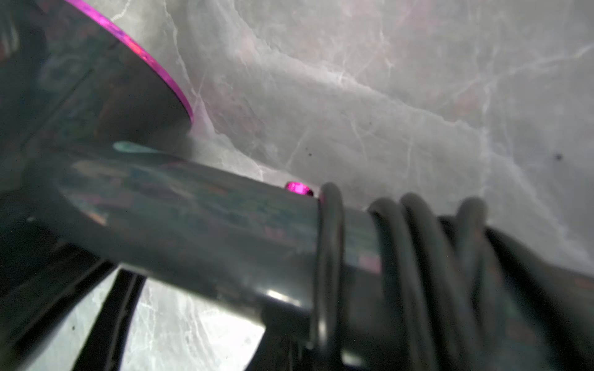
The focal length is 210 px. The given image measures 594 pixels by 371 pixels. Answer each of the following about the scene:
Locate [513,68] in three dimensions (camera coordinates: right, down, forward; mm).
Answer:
(81, -41, 81)

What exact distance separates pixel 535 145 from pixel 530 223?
0.093 ft

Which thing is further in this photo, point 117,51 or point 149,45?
point 149,45

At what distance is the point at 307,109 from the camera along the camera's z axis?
101 millimetres

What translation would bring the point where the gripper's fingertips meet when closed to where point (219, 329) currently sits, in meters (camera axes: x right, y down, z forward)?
(-0.049, 0.026, 0.019)

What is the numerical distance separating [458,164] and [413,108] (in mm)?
28

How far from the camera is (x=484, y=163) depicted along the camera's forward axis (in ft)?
0.274

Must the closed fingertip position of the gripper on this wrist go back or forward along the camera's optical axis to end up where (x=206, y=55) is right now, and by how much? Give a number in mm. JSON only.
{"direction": "forward", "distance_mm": 20}

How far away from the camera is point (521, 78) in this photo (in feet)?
0.264

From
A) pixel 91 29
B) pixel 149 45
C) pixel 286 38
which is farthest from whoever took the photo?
pixel 149 45

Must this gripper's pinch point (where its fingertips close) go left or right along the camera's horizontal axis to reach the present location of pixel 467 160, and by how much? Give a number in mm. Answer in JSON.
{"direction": "right", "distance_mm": 65}

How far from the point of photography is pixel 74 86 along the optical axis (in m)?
0.071

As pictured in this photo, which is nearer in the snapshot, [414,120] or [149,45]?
[414,120]

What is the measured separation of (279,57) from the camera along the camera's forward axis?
10.4 cm

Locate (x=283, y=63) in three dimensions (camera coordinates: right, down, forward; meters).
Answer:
(-0.012, -0.054, 0.104)

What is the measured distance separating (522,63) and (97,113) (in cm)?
16.1

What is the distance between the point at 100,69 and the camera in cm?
7.5

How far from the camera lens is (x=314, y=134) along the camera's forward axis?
100 mm

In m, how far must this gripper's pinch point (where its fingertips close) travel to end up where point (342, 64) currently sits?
0.102

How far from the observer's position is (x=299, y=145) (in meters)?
0.102

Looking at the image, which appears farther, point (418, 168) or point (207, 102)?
point (207, 102)

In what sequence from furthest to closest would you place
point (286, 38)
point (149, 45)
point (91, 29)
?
point (149, 45) → point (286, 38) → point (91, 29)

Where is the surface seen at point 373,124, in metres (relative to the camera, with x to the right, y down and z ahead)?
(0.030, -0.024, 0.094)

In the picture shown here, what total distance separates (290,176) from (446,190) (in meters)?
0.068

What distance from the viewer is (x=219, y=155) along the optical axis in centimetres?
11.3

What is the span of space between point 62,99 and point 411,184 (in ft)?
0.431
